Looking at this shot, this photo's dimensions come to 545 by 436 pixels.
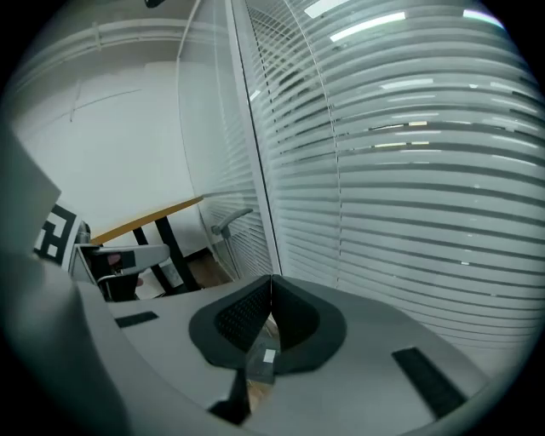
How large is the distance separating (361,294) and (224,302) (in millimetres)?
246

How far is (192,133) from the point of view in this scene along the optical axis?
0.624 m

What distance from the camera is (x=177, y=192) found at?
2.970ft

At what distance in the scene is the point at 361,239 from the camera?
0.549ft

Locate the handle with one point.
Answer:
(226,221)

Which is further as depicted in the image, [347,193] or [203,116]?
[203,116]

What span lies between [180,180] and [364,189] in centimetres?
119.3

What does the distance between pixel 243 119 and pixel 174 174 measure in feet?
3.184

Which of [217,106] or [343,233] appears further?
[217,106]

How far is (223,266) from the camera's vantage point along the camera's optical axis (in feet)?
3.346

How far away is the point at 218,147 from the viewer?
42.4 centimetres

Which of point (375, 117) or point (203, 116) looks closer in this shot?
point (375, 117)

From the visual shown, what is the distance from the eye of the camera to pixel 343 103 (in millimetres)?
120

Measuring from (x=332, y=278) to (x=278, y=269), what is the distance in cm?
16.5

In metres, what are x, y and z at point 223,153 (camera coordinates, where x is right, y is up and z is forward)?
(-0.177, 0.216, 0.406)

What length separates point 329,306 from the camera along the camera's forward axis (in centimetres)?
5.8

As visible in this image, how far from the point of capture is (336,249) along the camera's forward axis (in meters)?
0.205

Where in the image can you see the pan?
[259, 364]

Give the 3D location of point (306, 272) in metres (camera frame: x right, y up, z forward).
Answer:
(0.076, -0.132, 0.280)
